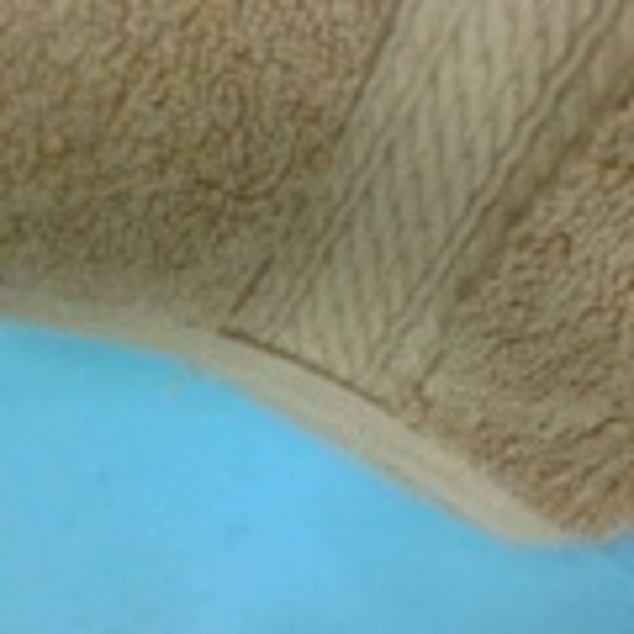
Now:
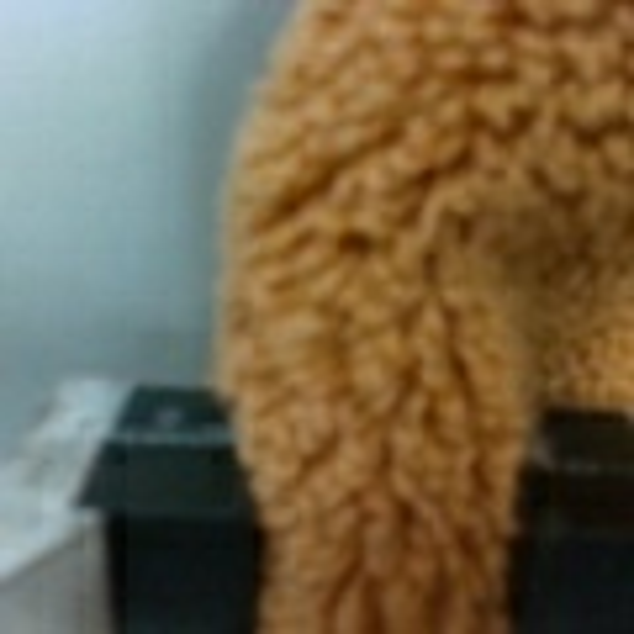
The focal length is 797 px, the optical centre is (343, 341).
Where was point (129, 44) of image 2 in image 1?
out of view
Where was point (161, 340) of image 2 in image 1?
out of view
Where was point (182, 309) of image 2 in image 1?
out of view
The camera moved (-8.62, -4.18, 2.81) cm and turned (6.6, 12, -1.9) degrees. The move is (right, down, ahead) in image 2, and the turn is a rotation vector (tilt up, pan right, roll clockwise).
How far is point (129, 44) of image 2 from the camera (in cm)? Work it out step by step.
Match in image 1: out of view, so can't triangulate
Estimated depth: about 6.1 cm
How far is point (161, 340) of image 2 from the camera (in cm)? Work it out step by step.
Match in image 1: out of view, so can't triangulate
Estimated depth: about 7.0 cm
